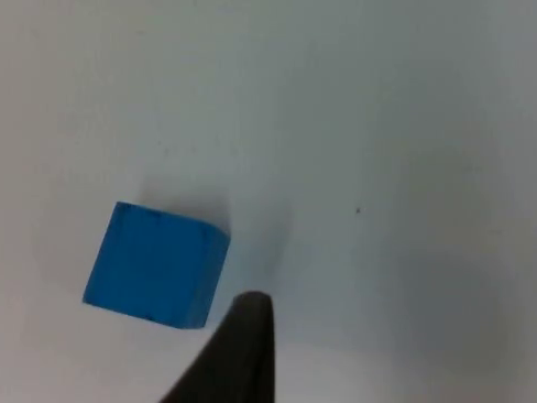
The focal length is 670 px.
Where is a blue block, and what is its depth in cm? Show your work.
Position in the image: (157, 265)
Endpoints: (100, 250), (217, 282)
Span in the image = √((217 - 100)² + (282 - 250)²) = 121 px
Physical span ≈ 6.0 cm
Distance = focal length · physical span / span in the image = 670 · 6.0 / 121 = 33.2 cm
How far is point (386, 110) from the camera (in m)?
0.368
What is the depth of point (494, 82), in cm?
36.7
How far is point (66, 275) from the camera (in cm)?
35.8
